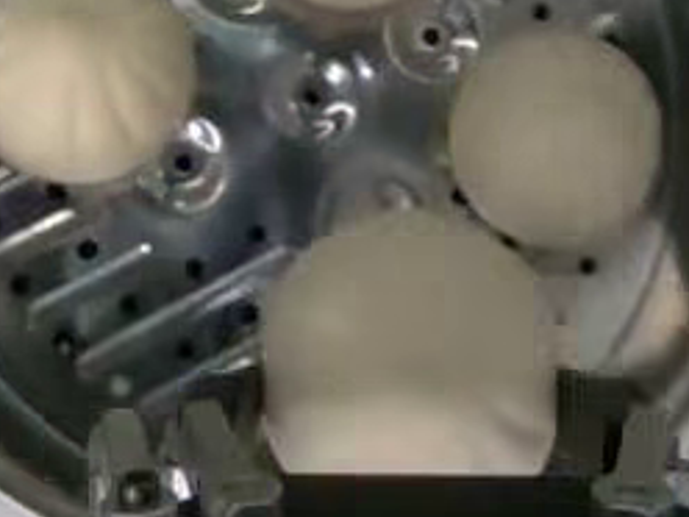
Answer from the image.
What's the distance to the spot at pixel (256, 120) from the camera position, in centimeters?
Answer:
It's roughly 32.8 cm from the lens.
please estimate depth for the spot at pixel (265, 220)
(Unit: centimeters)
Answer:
It's 32.7 cm away.
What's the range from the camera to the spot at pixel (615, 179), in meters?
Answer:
Approximately 0.298 m.
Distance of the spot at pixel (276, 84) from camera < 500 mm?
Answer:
yes
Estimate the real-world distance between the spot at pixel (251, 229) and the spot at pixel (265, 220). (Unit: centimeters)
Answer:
Around 0.6 cm, point to point.
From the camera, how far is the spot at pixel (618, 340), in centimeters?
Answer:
Depth: 32.5 cm.
